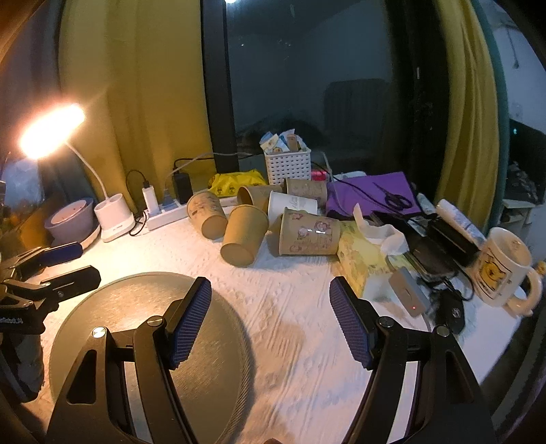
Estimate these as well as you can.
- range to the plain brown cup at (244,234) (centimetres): 30.5
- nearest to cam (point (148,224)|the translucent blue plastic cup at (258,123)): Not found.
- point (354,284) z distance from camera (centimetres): 24.3
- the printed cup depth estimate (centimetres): 36.4
